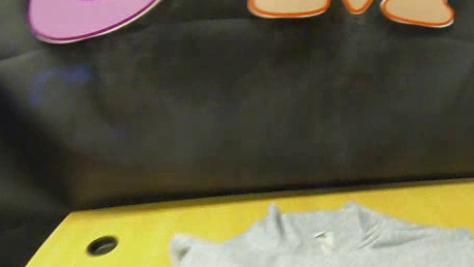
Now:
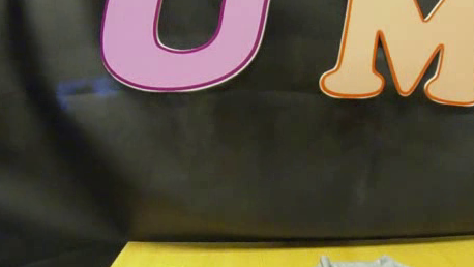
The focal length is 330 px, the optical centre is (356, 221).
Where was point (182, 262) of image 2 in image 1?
[117, 226]
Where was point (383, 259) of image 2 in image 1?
[346, 207]
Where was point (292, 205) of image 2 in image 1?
[233, 150]
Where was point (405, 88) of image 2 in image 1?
[356, 5]
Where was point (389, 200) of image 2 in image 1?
[350, 138]
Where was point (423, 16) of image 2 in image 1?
out of view
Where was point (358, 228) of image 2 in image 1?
[316, 174]
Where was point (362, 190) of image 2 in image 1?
[316, 127]
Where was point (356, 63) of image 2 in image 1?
out of view
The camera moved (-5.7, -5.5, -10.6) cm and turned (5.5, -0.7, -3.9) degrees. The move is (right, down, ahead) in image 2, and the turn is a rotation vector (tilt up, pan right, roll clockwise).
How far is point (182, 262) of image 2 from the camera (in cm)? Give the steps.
Same point in image 1: (117, 226)
Lens distortion: too large to triangulate
Depth by eye ≈ 52.8 cm
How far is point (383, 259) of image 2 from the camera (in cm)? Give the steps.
Same point in image 1: (346, 207)
Lens distortion: too large to triangulate
Depth by eye ≈ 60.1 cm
